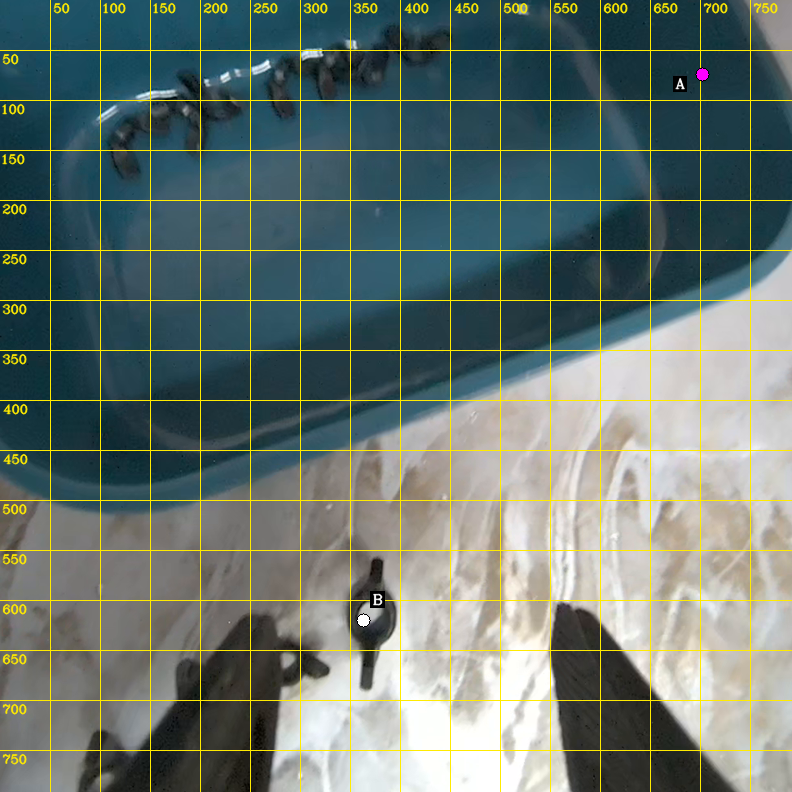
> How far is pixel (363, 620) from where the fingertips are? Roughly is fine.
9 cm.
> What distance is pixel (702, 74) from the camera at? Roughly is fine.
18 cm.
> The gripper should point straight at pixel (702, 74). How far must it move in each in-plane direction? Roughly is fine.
Right by 9 cm; up by 8 cm.
